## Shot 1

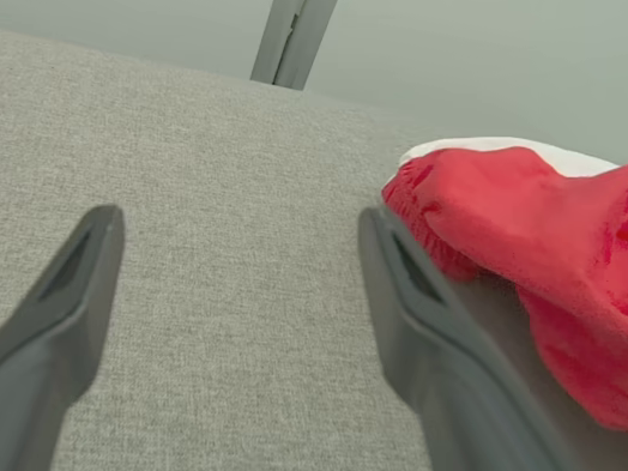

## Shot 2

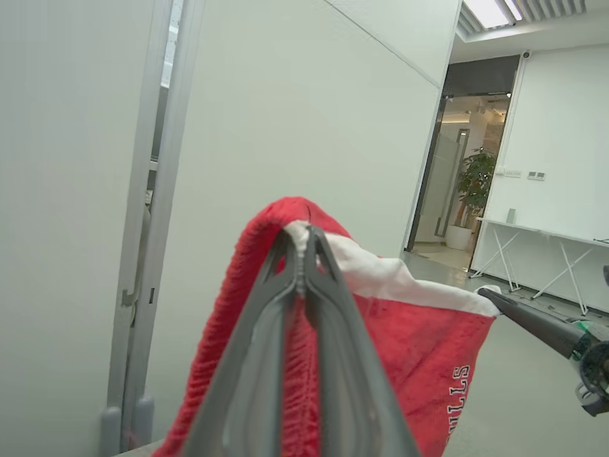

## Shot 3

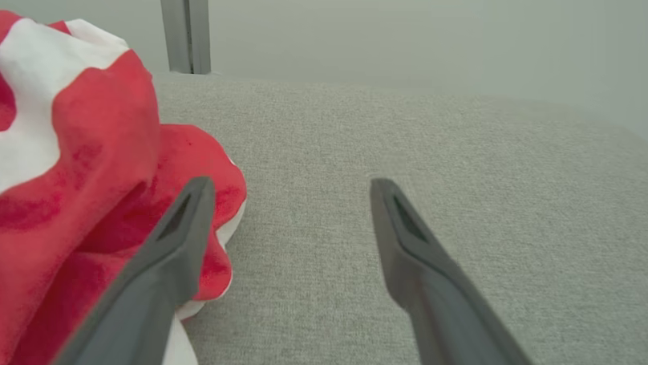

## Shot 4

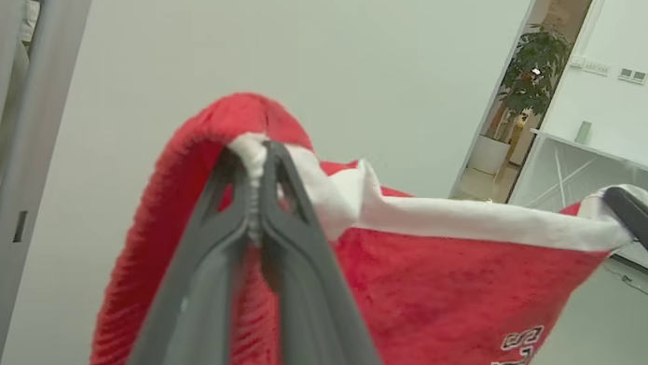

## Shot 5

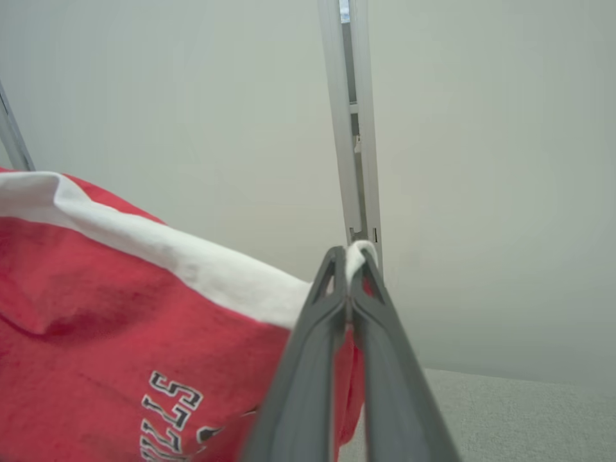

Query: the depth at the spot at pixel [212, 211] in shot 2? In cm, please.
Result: 68.5 cm, roughly.
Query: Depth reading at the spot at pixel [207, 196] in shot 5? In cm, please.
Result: Its depth is about 83.9 cm.
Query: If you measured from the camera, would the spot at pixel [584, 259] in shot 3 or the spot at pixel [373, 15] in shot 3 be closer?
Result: The spot at pixel [584, 259] in shot 3 sits closer.
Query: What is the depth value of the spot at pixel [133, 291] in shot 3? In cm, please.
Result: Approximately 6.9 cm.
